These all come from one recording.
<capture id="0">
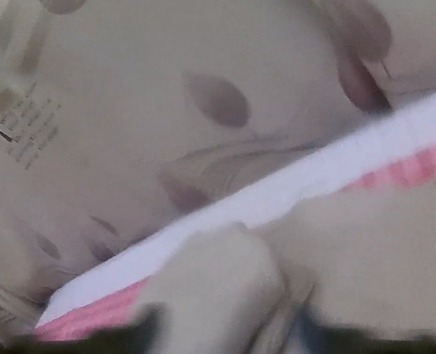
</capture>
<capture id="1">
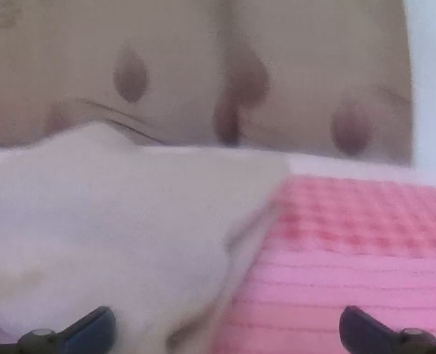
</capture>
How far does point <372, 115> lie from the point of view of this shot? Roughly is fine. 17 in
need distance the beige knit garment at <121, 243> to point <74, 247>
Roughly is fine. 1 in
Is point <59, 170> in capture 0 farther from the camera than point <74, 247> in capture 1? Yes
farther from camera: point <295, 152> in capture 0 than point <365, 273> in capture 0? Yes
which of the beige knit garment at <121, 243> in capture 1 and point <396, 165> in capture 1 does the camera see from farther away Point <396, 165> in capture 1
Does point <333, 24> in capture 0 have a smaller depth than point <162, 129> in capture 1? Yes
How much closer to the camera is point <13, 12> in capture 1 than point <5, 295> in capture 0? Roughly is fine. 11 in
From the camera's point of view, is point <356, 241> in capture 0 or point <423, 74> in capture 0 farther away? Point <423, 74> in capture 0
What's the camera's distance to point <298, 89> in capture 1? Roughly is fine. 17 in
